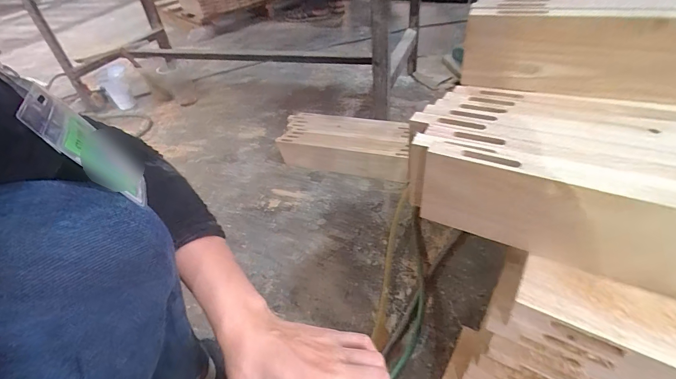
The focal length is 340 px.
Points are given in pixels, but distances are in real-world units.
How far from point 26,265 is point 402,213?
0.68 m

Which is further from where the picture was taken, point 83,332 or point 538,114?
point 538,114

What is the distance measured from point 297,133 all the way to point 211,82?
774 mm

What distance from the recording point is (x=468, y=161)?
0.28 meters

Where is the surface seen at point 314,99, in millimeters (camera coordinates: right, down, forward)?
(-87, -337, 1292)

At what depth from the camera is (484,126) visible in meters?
0.33

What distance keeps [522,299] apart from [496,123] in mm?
165

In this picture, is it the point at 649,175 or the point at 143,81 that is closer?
the point at 649,175

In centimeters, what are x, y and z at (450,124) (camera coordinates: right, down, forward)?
(11.0, -6.3, 33.5)

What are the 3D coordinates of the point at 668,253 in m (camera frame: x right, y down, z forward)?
(0.232, 0.045, 0.242)

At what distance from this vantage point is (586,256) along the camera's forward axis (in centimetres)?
27.4

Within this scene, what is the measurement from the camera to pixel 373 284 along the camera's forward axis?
65.2cm

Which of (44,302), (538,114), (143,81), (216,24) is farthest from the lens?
(216,24)

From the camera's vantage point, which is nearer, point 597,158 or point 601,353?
point 601,353

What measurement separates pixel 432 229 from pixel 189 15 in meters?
2.23

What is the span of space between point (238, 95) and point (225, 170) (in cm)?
53.6

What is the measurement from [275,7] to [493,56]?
2368mm

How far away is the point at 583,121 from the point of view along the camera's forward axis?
32.5 centimetres

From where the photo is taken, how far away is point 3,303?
0.17 meters

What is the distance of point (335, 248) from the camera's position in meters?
0.73

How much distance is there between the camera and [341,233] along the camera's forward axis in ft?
2.48

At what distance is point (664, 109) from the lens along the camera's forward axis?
329 mm

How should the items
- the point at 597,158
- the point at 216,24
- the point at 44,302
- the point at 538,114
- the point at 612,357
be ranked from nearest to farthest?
1. the point at 44,302
2. the point at 612,357
3. the point at 597,158
4. the point at 538,114
5. the point at 216,24
